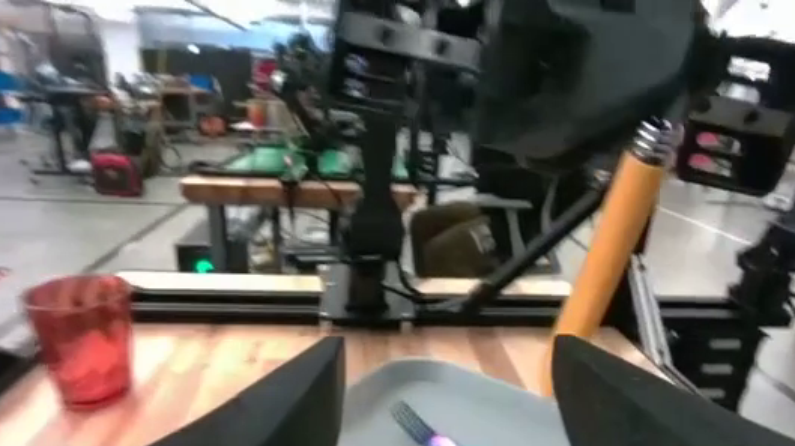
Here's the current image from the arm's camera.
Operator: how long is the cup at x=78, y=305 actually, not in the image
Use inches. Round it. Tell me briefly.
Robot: The maximum extent of the cup at x=78, y=305 is roughly 5 inches.
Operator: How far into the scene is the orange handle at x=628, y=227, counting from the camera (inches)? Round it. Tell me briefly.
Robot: The z-distance from the camera to the orange handle at x=628, y=227 is 7 inches.
